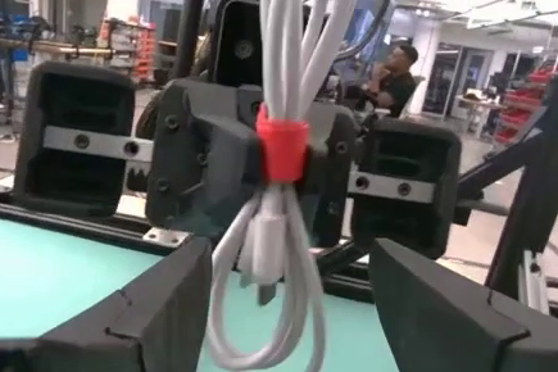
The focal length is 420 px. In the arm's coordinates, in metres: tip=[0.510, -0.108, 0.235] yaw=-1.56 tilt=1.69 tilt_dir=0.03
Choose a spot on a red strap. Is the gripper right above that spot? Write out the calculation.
Red strap: at (284, 134)
Spot straight below the gripper: (268, 358)
Offset right in the picture ~ -0.008 m (measured in the arm's xy plane; from this camera angle, the point appears right of the landing spot)
Offset up in the picture ~ 0.007 m
Picture right, in the arm's axes = (cos(yaw), sin(yaw)) = (cos(-1.56), sin(-1.56)) = (0.011, -1.000)
Picture up, in the arm's axes = (-sin(yaw), cos(yaw)) = (1.000, 0.011)
Move = offset right * picture right + offset up * picture up = -0.008 * (0.011, -1.000) + 0.007 * (1.000, 0.011) = (0.007, 0.008) m
New position = tip + move = (0.510, -0.108) + (0.007, 0.008) = (0.517, -0.100) m
Length of the move = sqrt(0.007**2 + 0.008**2) = 0.011 m
Lined up (within 0.02 m)? 0.011 < 0.02, so yes
